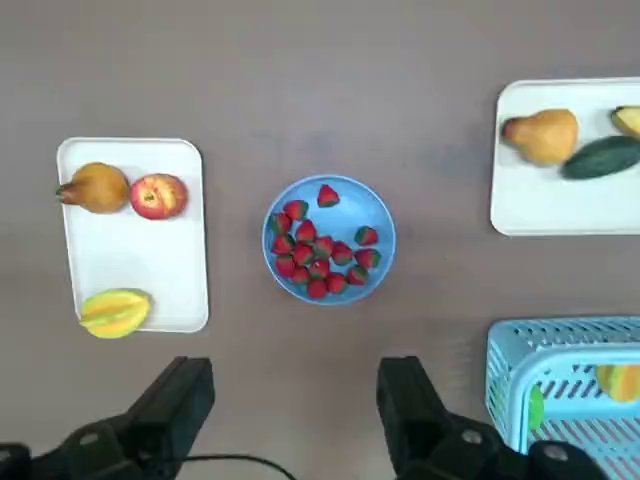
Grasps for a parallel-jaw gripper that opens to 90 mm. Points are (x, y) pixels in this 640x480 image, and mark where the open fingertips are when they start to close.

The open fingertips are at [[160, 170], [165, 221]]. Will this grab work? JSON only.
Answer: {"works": true}

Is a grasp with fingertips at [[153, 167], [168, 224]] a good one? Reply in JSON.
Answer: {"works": true}

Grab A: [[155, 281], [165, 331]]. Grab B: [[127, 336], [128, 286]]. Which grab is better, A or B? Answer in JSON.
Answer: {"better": "B", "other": "misses"}

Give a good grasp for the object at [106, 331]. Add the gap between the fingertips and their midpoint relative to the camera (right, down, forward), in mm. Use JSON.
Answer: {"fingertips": [[103, 286], [137, 331]], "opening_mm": 88, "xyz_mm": [-322, 103, 611]}

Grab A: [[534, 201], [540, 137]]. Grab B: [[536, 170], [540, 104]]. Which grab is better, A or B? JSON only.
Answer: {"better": "B", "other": "finger_hits_object"}

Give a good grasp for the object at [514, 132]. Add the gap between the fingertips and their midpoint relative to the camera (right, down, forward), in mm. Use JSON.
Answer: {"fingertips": [[525, 163], [564, 105]], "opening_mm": 89, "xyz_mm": [305, -150, 528]}

